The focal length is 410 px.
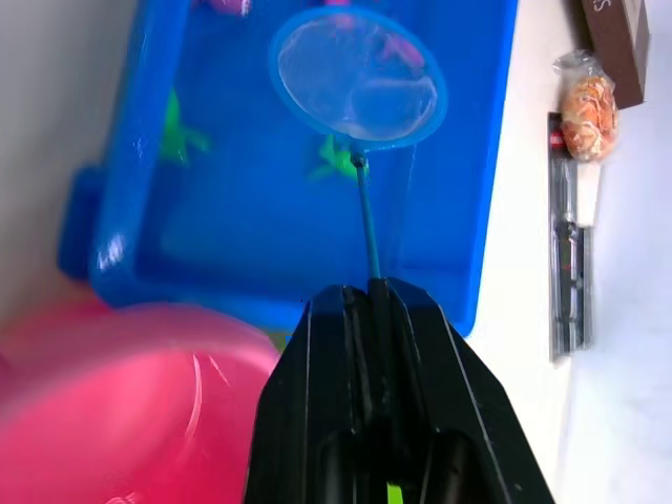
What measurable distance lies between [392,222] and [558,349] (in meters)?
0.350

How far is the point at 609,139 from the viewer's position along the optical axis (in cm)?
46.4

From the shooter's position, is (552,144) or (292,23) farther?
(552,144)

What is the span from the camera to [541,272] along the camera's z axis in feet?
1.478

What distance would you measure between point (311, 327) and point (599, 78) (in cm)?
53.1

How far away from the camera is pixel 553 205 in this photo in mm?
468

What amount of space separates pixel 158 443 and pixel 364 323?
143 mm

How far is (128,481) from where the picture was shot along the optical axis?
0.539 feet

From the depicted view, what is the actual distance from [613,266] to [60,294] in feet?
1.936

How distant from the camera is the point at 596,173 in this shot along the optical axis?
0.540 m

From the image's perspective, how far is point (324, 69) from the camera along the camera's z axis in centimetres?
17.1

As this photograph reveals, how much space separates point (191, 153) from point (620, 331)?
55.2 centimetres

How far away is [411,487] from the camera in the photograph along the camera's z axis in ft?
0.200

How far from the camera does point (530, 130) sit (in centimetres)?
42.9

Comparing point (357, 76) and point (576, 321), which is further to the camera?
point (576, 321)

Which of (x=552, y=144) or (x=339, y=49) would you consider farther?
(x=552, y=144)

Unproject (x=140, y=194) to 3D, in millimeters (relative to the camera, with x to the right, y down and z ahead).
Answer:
(-60, -17, 126)

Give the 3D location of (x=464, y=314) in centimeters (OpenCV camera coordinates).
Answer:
(6.9, 3.5, 21.9)

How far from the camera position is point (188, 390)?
17.4 centimetres

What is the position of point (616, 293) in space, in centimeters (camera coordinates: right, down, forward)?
(35.8, 5.7, 51.7)

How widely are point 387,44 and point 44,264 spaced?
16.1 centimetres
